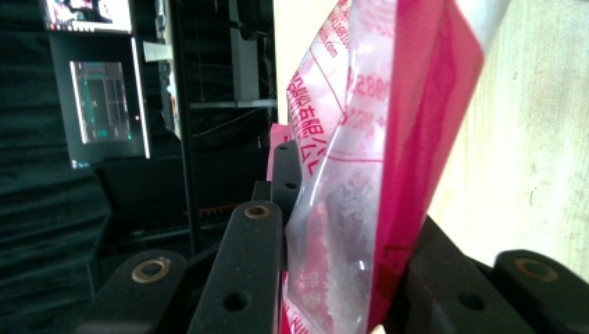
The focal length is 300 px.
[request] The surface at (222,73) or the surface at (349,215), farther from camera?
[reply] the surface at (222,73)
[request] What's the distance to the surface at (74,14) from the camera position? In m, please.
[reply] 1.44m
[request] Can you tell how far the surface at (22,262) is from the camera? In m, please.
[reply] 2.01m
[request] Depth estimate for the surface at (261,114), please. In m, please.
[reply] 1.96m
